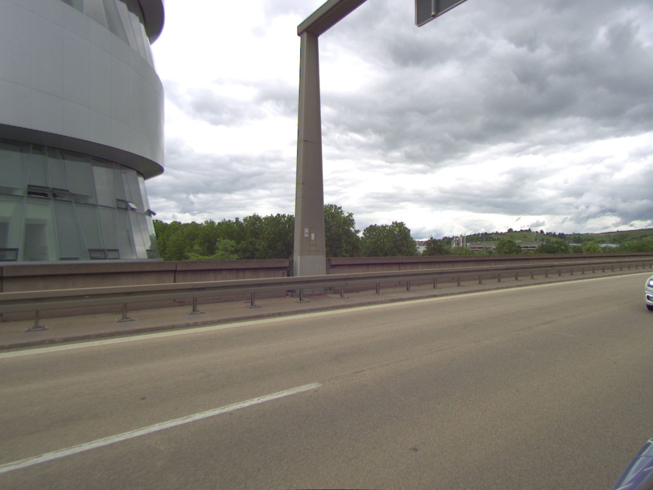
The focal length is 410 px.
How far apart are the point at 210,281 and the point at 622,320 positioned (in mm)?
8805

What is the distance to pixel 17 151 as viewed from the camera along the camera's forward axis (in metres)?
23.7

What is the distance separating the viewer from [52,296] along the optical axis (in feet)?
22.2

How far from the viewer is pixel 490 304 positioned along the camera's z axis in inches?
392

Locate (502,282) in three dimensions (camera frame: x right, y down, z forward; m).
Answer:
(6.54, 1.34, 14.93)

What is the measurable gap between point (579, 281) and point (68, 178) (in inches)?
1139

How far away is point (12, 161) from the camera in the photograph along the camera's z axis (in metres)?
23.4

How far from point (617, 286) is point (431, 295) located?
7.65 meters

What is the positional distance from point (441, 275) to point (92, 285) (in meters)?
9.56

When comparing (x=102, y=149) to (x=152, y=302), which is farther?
(x=102, y=149)

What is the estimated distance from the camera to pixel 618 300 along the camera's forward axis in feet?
34.9

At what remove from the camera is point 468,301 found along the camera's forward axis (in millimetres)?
10481

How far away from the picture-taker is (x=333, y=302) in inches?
386

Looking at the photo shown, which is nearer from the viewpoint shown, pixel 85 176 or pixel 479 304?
pixel 479 304

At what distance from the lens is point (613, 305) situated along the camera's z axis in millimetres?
9920

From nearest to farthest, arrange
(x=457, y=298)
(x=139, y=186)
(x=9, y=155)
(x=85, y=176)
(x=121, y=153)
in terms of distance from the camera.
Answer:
(x=457, y=298) → (x=9, y=155) → (x=85, y=176) → (x=121, y=153) → (x=139, y=186)

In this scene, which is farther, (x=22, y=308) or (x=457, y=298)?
(x=457, y=298)

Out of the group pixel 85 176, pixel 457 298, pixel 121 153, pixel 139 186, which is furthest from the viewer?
pixel 139 186

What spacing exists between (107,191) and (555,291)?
28587 millimetres

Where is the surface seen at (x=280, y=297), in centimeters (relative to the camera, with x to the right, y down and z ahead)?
(-117, 131, 1049)

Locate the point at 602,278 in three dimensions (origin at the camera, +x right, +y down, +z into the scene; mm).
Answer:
(12151, 1405, 17593)

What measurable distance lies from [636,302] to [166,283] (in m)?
11.7

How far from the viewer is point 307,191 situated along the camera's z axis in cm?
1122
